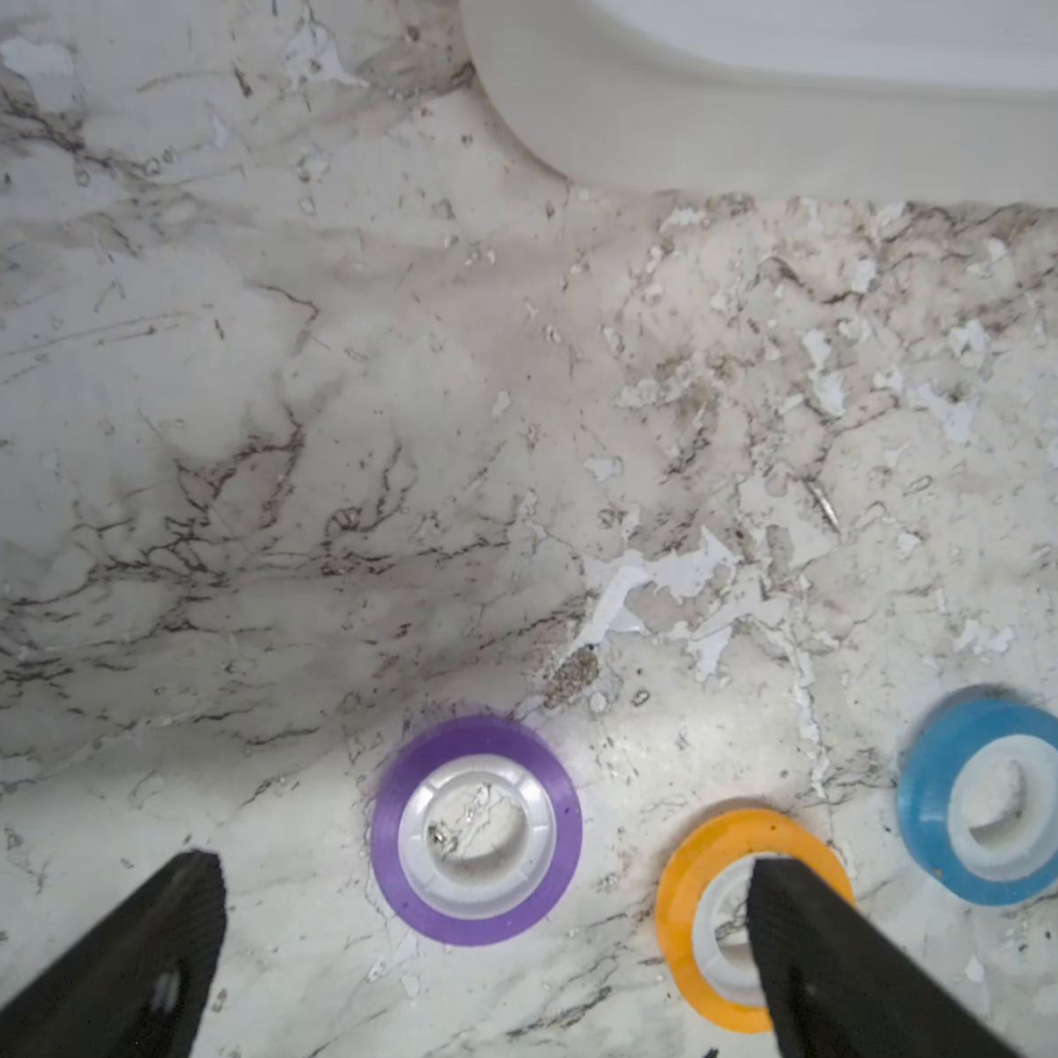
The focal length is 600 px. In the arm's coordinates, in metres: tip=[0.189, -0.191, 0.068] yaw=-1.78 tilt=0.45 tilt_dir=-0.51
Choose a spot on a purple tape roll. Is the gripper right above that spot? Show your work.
Purple tape roll: pixel (389, 834)
Spot straight below the gripper: (453, 756)
Offset right in the picture ≈ -0.015 m
Offset up in the picture ≈ -0.019 m
Picture right, in the arm's axes = (cos(yaw), sin(yaw)) = (cos(-1.78), sin(-1.78)) = (-0.208, -0.978)
Picture up, in the arm's axes = (-sin(yaw), cos(yaw)) = (0.978, -0.208)
Move = offset right · picture right + offset up · picture up = -0.015 · (-0.208, -0.978) + (-0.019) · (0.978, -0.208) = (-0.015, 0.019) m
Goal = tip + move = (0.189, -0.191) + (-0.015, 0.019) = (0.174, -0.172) m
Distance to move = √((-0.015)² + 0.019²) = 0.024 m
Lined up (within 0.02 m)? 0.024 ≥ 0.02, so no
